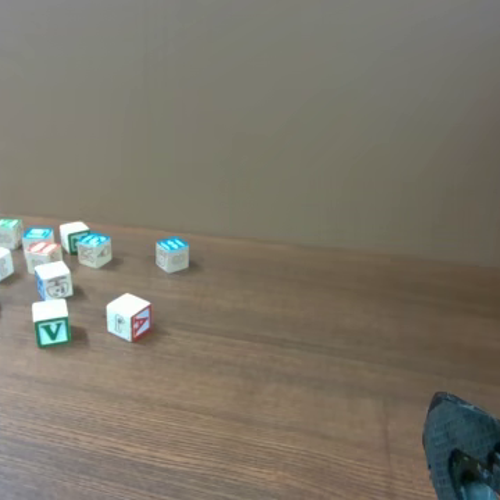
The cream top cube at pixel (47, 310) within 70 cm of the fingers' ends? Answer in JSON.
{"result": true}
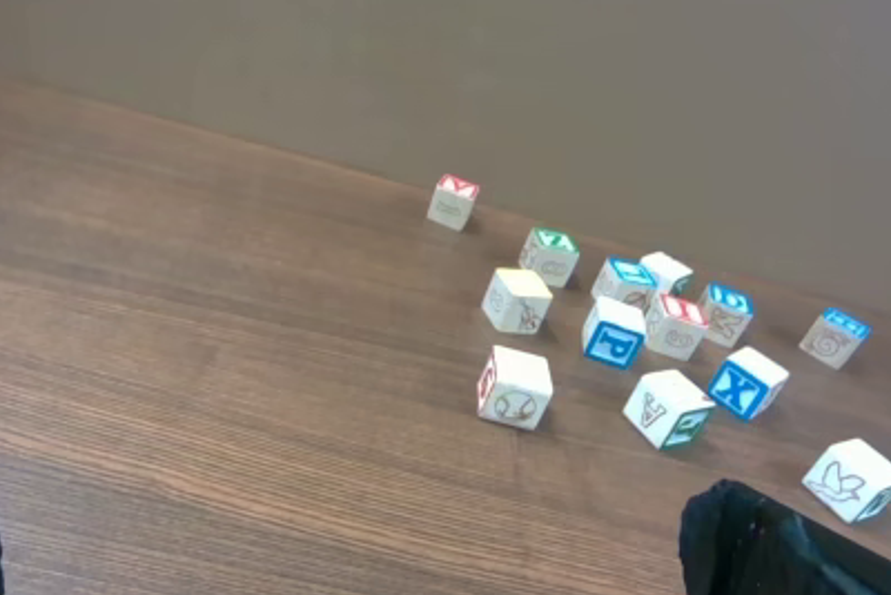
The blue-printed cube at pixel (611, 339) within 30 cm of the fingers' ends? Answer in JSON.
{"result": false}
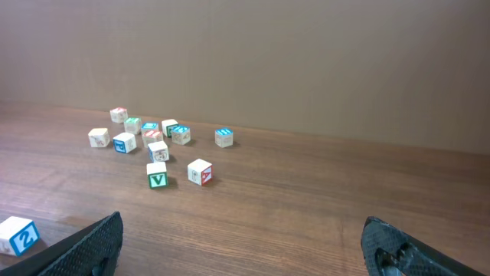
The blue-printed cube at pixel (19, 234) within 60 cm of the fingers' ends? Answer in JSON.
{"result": true}
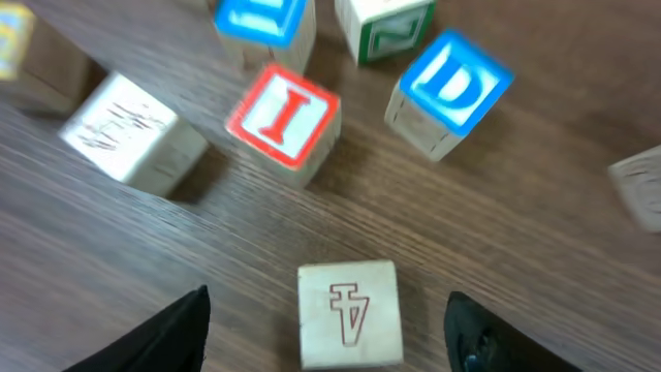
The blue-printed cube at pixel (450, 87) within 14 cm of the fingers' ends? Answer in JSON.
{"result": true}
